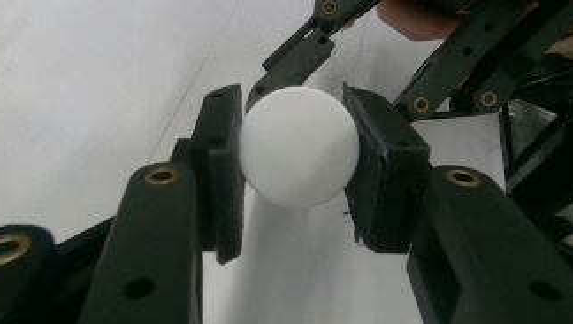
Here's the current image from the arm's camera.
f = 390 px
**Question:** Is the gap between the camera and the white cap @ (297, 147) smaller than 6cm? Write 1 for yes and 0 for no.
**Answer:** 0

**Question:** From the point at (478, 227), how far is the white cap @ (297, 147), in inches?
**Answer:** It's about 1.6in.

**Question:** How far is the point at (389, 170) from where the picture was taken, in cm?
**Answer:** 8.0cm from the camera.

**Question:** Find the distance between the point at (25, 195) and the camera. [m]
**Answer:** Roughly 0.161m from the viewpoint.

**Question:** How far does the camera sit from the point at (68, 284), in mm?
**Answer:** Looks like 63mm.

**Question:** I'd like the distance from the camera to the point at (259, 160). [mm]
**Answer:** Somewhere near 90mm.

